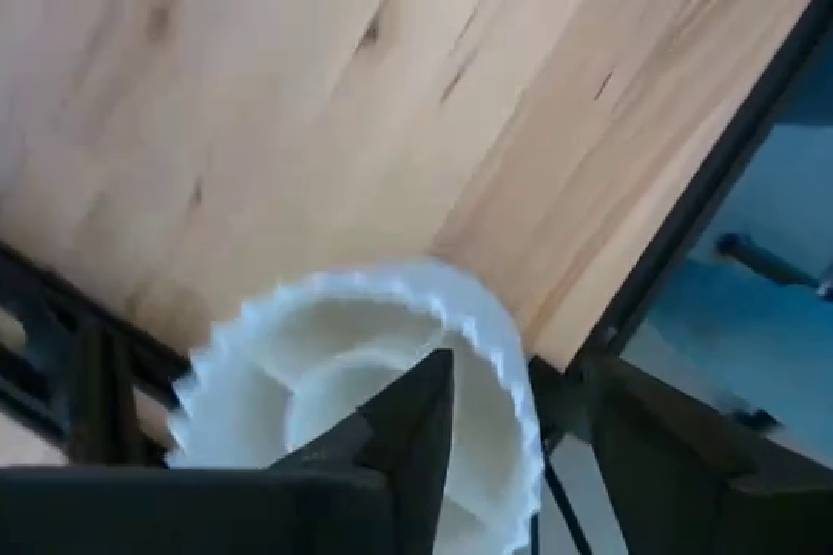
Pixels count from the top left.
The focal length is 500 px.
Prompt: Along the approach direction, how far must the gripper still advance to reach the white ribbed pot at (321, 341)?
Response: 5.2 cm

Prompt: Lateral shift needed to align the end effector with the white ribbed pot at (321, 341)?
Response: Left 5.5 cm

